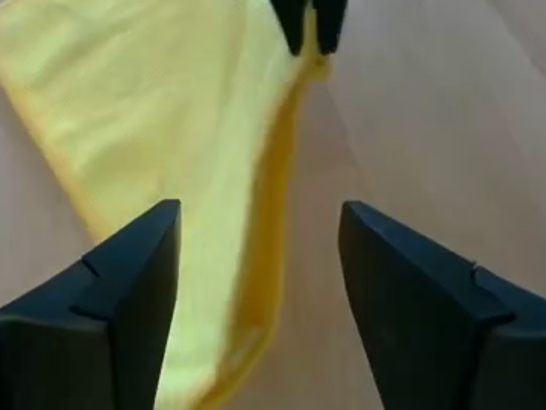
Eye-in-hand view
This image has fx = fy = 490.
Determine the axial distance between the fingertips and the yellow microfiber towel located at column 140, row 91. Approx. 16.1 cm.
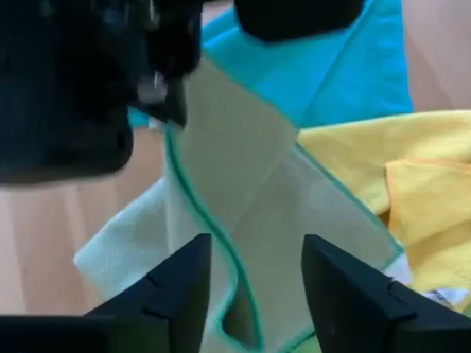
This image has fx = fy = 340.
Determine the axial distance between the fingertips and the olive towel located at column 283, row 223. Approx. 16.3 cm.
